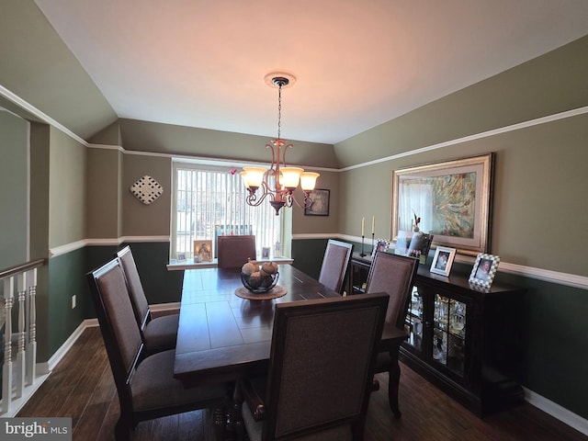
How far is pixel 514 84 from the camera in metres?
2.01

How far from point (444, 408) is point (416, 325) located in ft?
2.20

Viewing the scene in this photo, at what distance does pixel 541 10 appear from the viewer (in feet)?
4.69

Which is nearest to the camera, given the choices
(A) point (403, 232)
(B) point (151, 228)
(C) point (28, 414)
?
(C) point (28, 414)

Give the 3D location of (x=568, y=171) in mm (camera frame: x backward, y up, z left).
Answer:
(-1902, 330, -1844)

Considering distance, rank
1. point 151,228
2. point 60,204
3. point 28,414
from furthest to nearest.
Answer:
point 151,228, point 60,204, point 28,414

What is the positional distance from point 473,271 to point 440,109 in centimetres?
145

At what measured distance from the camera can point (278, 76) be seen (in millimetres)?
2160

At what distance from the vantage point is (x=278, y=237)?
4.69 meters

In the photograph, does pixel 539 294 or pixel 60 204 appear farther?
pixel 60 204

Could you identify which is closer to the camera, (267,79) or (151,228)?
(267,79)

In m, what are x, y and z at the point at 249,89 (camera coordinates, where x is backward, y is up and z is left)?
(-2.46, 1.14, 0.39)

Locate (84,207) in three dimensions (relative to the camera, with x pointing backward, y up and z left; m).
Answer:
(-3.17, 0.15, 2.34)

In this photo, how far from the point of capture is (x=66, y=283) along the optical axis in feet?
8.92

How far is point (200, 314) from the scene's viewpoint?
1.72 metres

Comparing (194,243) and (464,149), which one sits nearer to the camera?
(464,149)

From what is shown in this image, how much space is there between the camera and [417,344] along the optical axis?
2547 mm

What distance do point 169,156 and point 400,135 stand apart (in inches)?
113

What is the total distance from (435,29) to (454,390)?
2.47 meters

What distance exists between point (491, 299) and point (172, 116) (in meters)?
3.49

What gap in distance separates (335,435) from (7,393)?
2153mm

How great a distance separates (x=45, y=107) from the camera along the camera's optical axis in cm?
213

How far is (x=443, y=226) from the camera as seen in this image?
276cm
